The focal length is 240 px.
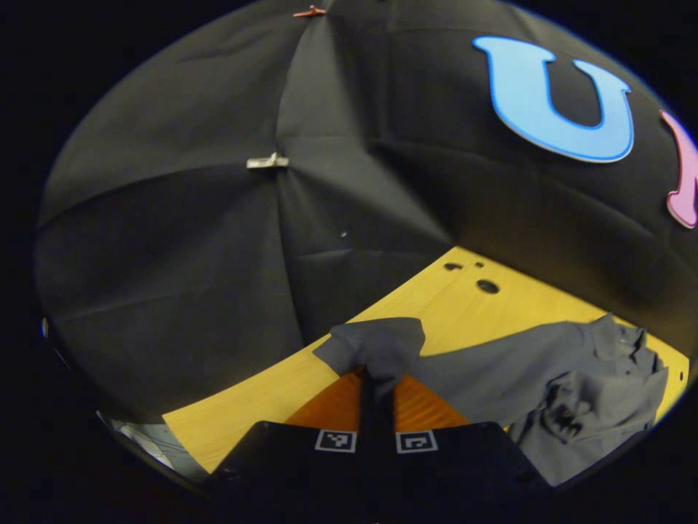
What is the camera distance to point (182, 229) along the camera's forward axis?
0.414m

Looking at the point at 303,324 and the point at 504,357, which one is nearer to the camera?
the point at 504,357

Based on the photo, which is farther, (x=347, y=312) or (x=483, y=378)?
(x=347, y=312)

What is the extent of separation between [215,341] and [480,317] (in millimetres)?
630

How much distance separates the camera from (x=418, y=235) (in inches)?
23.11

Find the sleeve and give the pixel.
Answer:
(379, 346)

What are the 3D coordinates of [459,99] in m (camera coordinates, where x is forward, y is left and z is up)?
(0.312, -0.201, 0.370)

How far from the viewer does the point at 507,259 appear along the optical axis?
480mm

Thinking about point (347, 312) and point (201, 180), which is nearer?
point (201, 180)

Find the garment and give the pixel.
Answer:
[590, 386]

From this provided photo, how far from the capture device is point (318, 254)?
611 millimetres

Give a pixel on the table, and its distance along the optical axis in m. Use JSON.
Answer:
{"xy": [255, 393], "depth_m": 0.225}

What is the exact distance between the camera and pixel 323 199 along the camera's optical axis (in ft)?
1.831

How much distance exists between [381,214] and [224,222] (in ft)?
1.253

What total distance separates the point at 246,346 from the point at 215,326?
0.381 feet

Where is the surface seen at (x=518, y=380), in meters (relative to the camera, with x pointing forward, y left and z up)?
(0.208, -0.217, -0.179)

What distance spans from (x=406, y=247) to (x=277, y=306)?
1.296 feet

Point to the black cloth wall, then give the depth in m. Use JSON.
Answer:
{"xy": [190, 240], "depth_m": 0.432}

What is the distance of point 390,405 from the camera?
0.308 feet

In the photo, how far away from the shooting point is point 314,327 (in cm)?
68.0

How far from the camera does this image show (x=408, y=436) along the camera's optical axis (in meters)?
0.063
